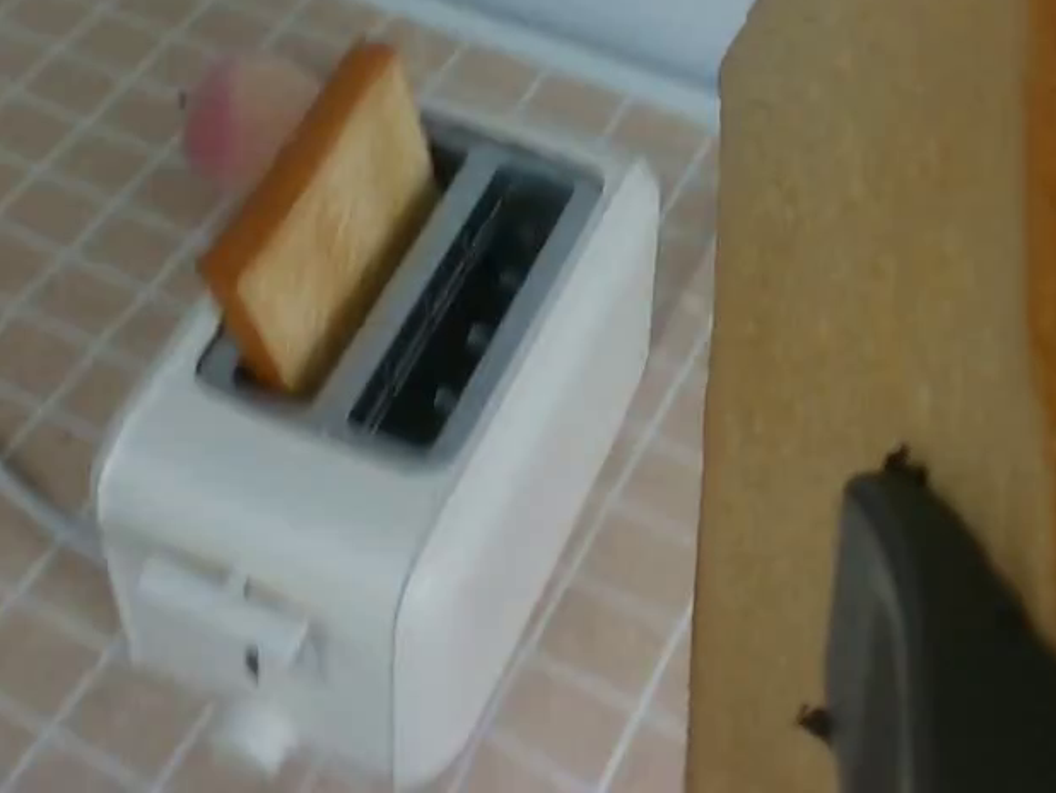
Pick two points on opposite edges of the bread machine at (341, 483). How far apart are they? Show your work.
Real size ~ 23.0 cm
Edge pixels: (229, 707), (519, 128)
Size in the image = sqrt((519 - 229)**2 + (707 - 128)**2) = 648 px
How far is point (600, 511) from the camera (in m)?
0.65
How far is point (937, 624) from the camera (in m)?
0.09
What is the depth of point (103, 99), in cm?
82.3
